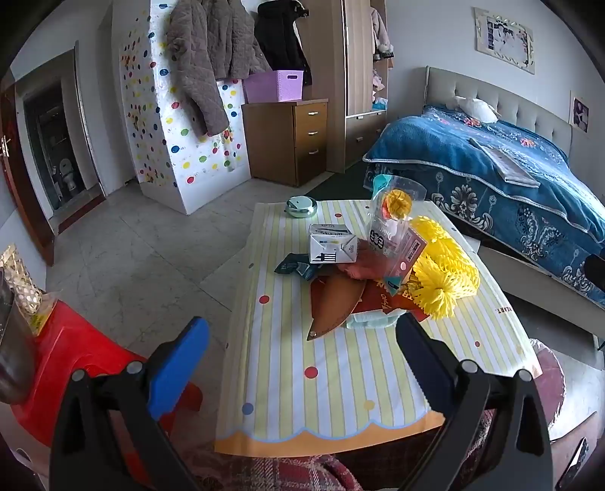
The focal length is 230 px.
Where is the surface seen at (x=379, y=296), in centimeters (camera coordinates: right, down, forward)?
(10.4, 5.5, 29.7)

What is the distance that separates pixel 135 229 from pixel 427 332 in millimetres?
1713

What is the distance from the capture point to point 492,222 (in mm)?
530

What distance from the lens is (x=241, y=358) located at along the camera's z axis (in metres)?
0.261

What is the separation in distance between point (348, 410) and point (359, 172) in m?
1.757

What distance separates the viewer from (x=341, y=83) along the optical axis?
1246mm

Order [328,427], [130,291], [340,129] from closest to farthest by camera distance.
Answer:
[328,427], [130,291], [340,129]

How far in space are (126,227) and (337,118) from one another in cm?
171.7

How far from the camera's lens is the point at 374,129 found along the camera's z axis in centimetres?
191.9

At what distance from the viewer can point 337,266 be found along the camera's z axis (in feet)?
1.048

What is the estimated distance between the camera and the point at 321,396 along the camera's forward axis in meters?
0.219

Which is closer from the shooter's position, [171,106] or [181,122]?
[171,106]

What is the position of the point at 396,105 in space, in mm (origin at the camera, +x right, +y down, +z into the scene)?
(1029, -1639, 2016)

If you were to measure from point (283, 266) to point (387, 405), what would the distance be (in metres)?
0.247

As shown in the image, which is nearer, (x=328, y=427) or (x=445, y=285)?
(x=328, y=427)

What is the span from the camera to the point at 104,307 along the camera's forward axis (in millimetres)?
816

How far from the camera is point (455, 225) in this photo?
2.077 ft

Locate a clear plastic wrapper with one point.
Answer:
(393,227)

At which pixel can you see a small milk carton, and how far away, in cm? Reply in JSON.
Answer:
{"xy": [332, 247], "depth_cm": 31.0}
